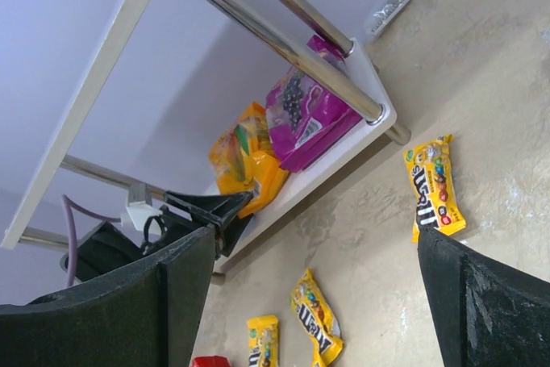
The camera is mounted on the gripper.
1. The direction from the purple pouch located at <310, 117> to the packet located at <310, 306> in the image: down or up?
Down
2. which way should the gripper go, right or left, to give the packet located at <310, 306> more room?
Right
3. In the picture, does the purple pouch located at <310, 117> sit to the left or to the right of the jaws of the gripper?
Left
